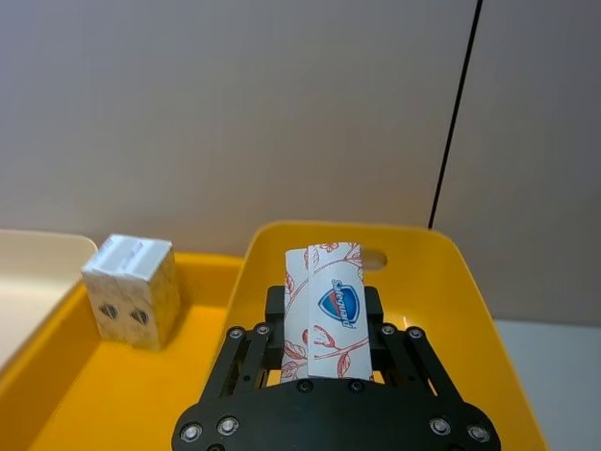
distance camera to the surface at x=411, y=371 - 132 mm
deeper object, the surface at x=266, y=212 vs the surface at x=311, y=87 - the surface at x=266, y=212
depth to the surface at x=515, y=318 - 447 mm
